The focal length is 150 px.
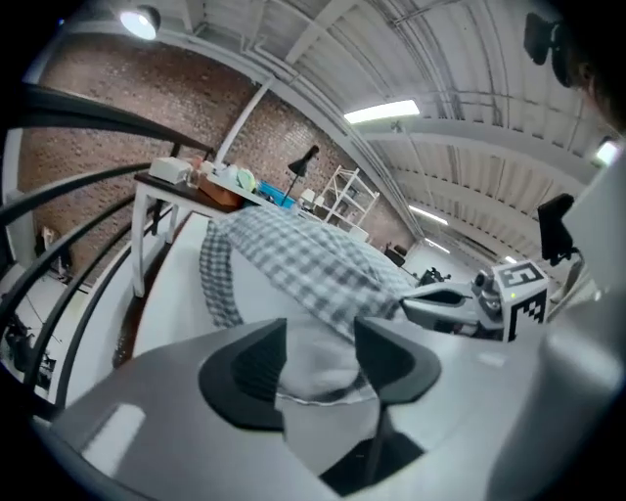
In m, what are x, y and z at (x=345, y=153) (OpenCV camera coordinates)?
(0.642, -2.151, 3.017)

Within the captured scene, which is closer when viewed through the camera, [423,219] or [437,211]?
[437,211]

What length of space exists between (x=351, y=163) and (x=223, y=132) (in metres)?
2.747

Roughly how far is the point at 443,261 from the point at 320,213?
16.710ft

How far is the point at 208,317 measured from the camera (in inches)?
6.76

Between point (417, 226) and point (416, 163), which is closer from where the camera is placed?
point (416, 163)

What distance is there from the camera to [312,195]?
93.30 inches

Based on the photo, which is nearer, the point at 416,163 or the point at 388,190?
the point at 416,163

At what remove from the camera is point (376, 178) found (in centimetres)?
372.3

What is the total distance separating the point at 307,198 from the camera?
7.735ft

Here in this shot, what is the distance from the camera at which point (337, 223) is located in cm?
390.9

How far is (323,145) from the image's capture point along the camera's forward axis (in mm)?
2720

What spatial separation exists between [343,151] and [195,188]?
3.266 meters

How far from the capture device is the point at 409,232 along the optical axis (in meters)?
5.999

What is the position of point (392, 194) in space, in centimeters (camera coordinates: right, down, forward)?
(240.6, -170.2, 430.3)

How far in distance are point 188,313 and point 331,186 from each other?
11.334 ft

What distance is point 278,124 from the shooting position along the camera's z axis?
2.159 m

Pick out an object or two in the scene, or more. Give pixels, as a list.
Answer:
- checked cloth [293,255]
